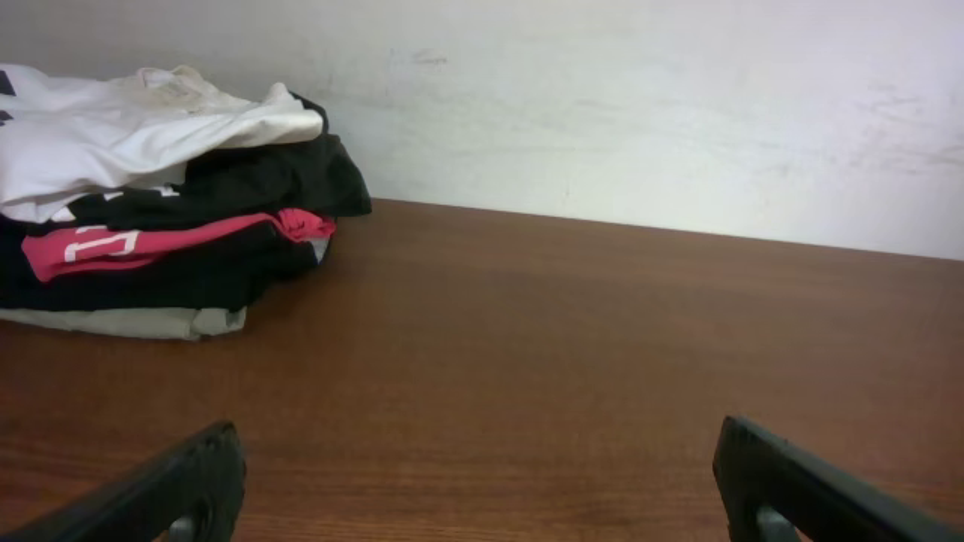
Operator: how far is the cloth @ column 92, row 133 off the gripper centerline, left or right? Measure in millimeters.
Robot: It comes to 276 millimeters left.
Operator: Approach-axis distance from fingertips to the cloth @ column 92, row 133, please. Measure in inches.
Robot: 11.0 inches more.
